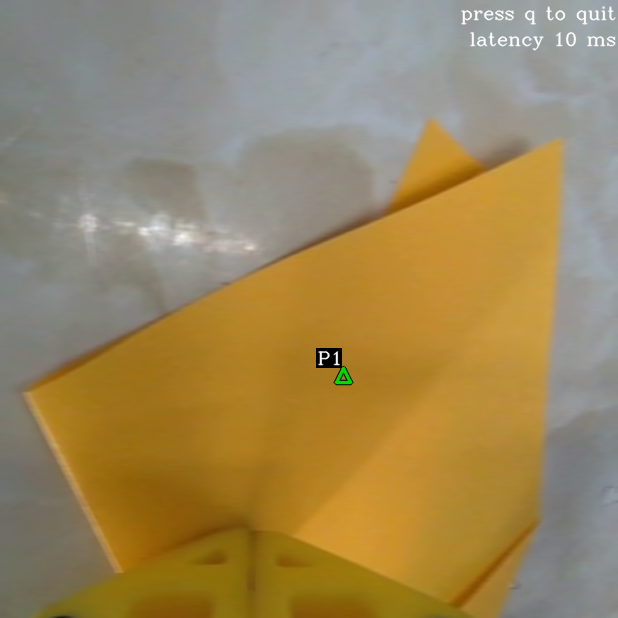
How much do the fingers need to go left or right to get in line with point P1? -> 15 millimetres to the right, approximately.
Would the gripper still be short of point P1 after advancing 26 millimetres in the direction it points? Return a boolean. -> False
